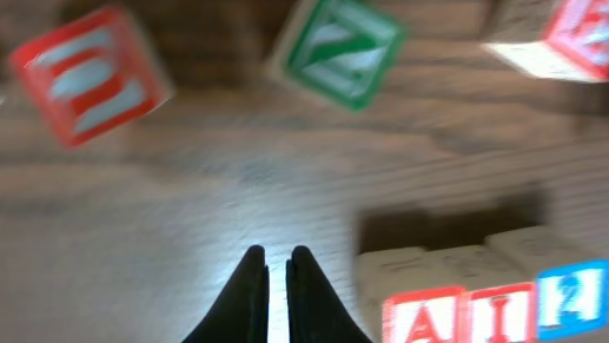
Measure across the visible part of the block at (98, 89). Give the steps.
Real span ~ 2.9 cm
Endpoints: (68, 24), (116, 126)
Apparent span = sqrt((116 - 68)**2 + (126 - 24)**2) = 113 px
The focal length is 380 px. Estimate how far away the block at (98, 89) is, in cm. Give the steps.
Distance = focal length * real span / apparent span = 380 * 2.9 / 113 = 9.8 cm
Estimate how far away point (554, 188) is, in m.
0.171
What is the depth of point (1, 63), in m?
0.127
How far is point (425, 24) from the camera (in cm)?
14.8
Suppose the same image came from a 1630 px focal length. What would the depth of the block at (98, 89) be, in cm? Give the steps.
Distance = focal length * real span / apparent span = 1630 * 2.9 / 113 = 41.8 cm
